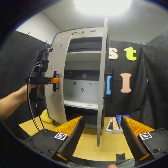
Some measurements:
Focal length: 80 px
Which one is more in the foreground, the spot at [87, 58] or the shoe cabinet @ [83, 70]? the spot at [87, 58]
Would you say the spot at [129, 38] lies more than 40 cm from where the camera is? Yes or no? yes
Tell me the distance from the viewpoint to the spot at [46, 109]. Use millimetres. approximately 609 mm
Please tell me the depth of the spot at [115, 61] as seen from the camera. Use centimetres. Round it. approximately 91 cm
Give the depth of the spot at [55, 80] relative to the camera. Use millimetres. approximately 453 mm
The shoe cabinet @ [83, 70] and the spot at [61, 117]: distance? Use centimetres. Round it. approximately 55 cm
